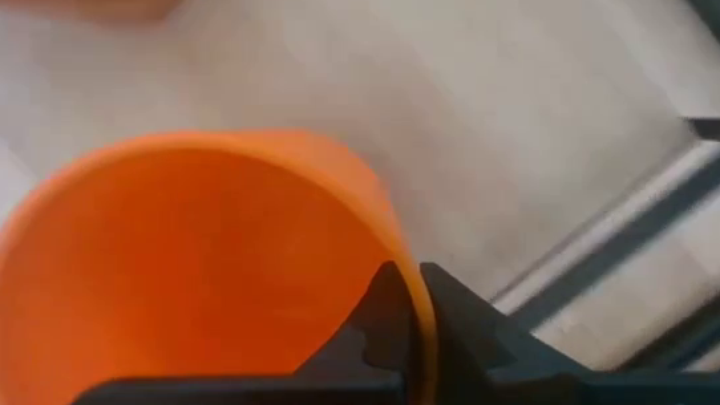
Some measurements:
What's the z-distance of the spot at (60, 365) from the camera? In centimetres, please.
I'd say 11.0cm.
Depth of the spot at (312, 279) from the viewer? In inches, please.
Estimated at 6.7in.
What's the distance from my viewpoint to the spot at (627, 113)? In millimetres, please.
About 274mm.
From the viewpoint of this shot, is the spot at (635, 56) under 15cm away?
no
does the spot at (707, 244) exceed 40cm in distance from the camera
no
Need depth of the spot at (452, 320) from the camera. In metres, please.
Around 0.076m.
